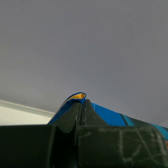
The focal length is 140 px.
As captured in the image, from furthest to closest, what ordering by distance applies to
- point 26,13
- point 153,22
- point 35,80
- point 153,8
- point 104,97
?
point 104,97 > point 35,80 > point 153,22 > point 153,8 > point 26,13

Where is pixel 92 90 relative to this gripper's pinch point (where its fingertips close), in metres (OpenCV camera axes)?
(0.040, 0.009, 0.456)

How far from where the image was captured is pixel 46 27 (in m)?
0.412

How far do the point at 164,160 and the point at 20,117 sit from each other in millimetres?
623

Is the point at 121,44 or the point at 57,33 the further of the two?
the point at 121,44

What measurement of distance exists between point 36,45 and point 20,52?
2.18 inches

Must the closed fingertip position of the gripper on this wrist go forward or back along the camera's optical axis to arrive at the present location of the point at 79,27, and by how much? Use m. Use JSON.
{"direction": "forward", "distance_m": 0.275}

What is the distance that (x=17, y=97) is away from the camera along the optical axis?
1.871ft

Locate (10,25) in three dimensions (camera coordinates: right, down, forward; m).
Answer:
(-0.210, -0.167, 0.396)

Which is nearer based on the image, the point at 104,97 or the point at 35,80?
the point at 35,80

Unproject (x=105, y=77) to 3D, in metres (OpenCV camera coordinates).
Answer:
(0.091, -0.027, 0.569)

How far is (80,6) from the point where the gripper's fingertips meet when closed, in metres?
0.336

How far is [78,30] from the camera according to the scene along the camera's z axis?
0.431 meters

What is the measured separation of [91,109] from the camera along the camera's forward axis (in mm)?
107

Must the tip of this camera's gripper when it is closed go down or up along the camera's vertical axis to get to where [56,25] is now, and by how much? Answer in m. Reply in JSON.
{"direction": "up", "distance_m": 0.193}

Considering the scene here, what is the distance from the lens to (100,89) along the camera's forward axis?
60.7 cm

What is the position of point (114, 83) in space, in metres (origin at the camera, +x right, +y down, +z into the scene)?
(0.133, -0.002, 0.597)

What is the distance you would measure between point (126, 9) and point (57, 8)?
20.3cm

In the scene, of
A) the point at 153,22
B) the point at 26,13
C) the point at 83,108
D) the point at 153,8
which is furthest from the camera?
the point at 153,22

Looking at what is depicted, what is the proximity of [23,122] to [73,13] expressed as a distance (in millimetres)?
453

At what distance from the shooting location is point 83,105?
12.0cm

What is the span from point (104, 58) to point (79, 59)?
91 millimetres

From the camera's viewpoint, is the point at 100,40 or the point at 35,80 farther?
the point at 35,80

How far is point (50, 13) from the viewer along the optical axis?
1.280ft

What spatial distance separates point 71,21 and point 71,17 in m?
0.012

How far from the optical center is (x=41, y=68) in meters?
0.500

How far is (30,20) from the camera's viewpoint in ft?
1.297
